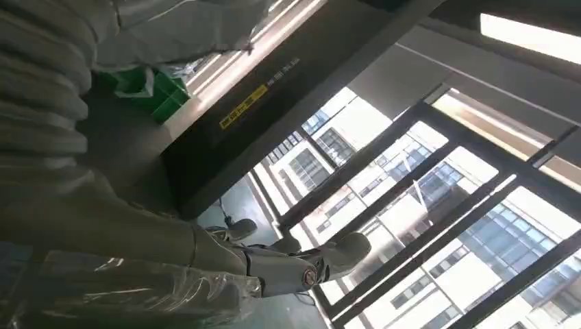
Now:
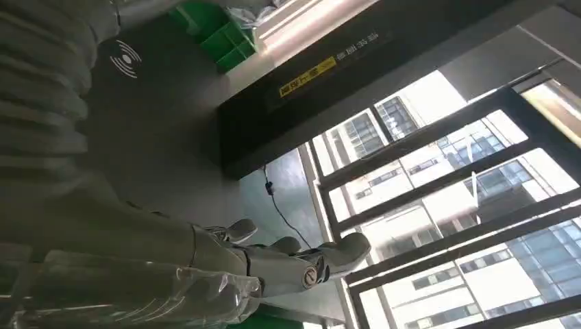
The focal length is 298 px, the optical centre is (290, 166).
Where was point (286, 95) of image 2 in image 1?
[227, 127]
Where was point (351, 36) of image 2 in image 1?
[276, 65]
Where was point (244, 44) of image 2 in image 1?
[177, 92]
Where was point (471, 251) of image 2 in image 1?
[433, 253]
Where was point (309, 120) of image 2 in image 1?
[254, 143]
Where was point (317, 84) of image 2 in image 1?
[254, 111]
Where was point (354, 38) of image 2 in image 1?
[279, 66]
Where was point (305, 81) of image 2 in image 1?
[243, 110]
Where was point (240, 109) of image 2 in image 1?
[185, 149]
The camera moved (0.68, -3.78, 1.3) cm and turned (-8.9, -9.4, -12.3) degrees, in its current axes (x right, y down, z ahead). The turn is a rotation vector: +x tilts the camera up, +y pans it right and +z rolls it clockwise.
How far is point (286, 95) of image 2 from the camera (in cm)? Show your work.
Match in image 1: (227, 127)
Lens distortion: small
Corrected for the turn = (227, 127) rotated by (8.9, 9.4, 12.3) degrees = (290, 72)
Disparity in y = 72 − 95 = -23 px
Pixels from centre = 72 − 166 = -94 px
Depth = (focal length × move down − pixels from centre × move ahead) / disparity = (298 × (-3.78) − (-94) × 1.3) / (-23) = (-1126.44 − (-122.2)) / (-23) = -1004.24 / (-23) = 43.7 cm
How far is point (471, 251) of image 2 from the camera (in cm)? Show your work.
Match in image 1: (433, 253)
Lens distortion: small
Corrected for the turn = (433, 253) rotated by (8.9, 9.4, 12.3) degrees = (472, 245)
Disparity in y = 245 − 251 = -6 px, too small to triangulate
Depth by eye ≈ 234.9 cm
